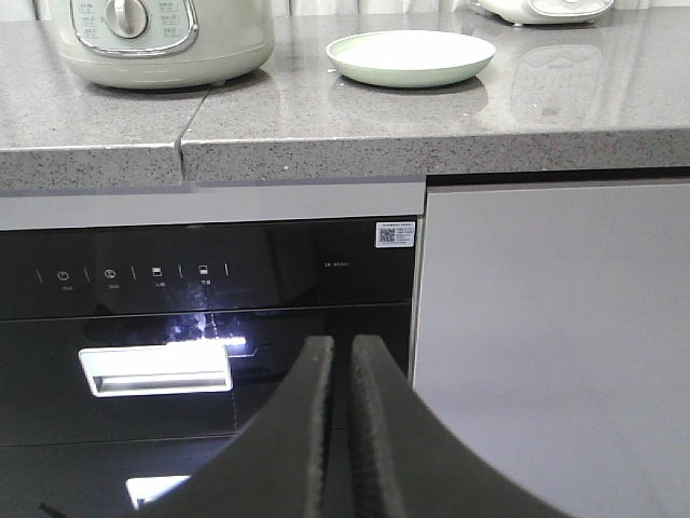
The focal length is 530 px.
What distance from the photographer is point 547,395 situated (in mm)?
675

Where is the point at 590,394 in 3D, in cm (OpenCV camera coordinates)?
(30.4, 18.8, 67.6)

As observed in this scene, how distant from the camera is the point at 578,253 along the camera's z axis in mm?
558

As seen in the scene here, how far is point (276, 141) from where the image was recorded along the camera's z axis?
1.550 ft

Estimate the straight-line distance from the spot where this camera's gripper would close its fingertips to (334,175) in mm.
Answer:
382

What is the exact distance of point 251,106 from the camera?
1.801 feet

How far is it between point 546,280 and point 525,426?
240 mm

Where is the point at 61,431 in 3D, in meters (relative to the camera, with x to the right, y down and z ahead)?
(-0.353, 0.233, 0.674)

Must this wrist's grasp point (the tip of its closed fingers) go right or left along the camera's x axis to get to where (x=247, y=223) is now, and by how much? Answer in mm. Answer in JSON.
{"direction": "left", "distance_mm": 97}

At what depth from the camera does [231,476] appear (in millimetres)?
67

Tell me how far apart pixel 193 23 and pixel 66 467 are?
0.585 metres

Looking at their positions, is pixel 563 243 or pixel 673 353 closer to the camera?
pixel 563 243

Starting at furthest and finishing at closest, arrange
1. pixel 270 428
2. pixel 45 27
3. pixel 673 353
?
pixel 45 27, pixel 673 353, pixel 270 428

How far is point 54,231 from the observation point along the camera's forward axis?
51.8 centimetres

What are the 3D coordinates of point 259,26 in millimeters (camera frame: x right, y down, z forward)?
(-96, -240, 596)

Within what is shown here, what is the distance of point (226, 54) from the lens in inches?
22.35

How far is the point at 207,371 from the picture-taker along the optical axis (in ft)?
2.067

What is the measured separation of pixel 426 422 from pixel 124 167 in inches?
17.74

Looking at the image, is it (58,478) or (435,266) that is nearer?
(435,266)

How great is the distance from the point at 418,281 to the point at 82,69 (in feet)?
1.375

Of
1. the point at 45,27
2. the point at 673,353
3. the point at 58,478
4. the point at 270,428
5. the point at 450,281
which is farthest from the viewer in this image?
the point at 45,27

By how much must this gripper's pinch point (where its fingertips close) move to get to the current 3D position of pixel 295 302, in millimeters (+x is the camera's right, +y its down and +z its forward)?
(-54, 34, 461)

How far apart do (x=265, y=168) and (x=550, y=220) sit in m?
0.283

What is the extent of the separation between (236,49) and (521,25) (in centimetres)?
52.3

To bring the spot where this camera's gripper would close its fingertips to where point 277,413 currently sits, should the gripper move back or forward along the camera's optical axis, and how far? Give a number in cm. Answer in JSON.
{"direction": "back", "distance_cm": 3.6}

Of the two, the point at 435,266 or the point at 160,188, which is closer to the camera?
the point at 160,188

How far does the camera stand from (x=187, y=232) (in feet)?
1.729
